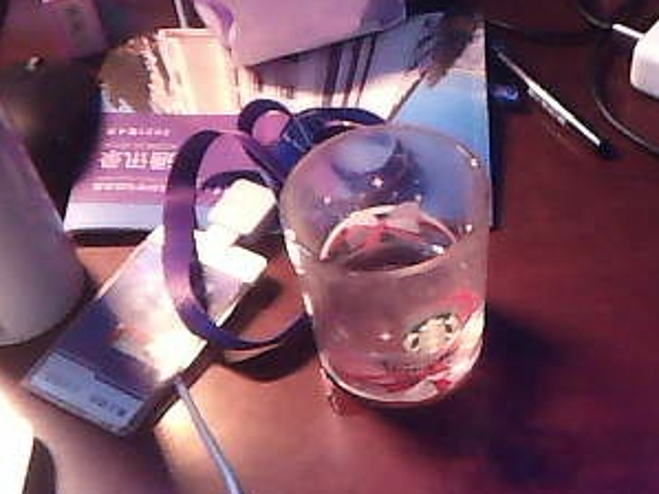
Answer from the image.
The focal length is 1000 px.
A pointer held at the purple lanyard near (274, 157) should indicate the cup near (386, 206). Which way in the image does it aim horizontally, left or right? right
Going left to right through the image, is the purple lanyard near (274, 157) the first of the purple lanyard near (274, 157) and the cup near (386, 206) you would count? yes
